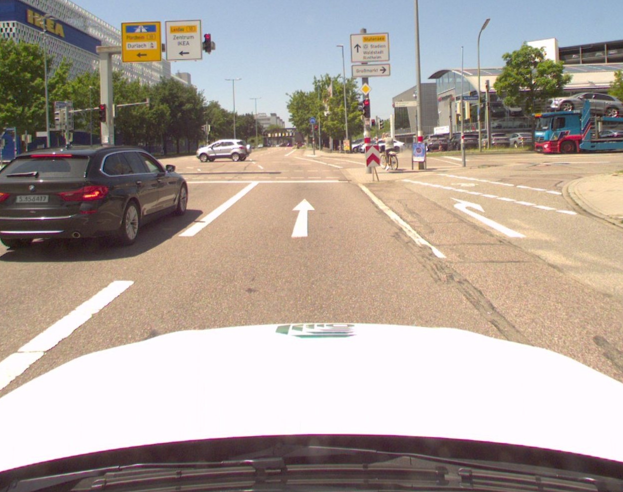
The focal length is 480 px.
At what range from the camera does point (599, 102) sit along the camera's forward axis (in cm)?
3081

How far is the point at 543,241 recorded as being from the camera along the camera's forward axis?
24.7 feet

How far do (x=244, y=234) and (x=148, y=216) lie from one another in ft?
5.45

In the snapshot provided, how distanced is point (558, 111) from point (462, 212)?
2776cm

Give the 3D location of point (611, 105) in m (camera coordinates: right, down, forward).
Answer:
(19.71, -9.03, 30.75)

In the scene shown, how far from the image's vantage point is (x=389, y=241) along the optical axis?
7.54m

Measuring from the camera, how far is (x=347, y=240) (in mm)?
7664

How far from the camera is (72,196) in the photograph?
5914mm

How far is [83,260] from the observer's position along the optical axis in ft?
21.1

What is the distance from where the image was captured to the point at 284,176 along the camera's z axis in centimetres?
2008

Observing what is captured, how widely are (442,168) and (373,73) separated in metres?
5.72

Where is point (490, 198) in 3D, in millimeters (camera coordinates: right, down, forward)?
(4590, -1209, 12480)

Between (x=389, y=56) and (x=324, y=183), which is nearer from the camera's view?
(x=324, y=183)

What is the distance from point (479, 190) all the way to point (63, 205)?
11.6 meters

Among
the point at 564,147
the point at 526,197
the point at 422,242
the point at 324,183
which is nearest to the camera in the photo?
the point at 422,242

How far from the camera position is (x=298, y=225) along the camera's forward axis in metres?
8.98

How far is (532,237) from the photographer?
7.86 meters

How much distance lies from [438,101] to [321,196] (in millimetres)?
68751

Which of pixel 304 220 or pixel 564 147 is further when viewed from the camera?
pixel 564 147

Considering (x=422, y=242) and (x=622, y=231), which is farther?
(x=622, y=231)

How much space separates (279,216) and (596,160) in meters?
22.5

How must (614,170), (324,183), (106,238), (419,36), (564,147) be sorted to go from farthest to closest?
(564,147) → (419,36) → (614,170) → (324,183) → (106,238)

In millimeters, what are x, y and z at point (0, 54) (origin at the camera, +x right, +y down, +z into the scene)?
(-37666, -22554, 54968)
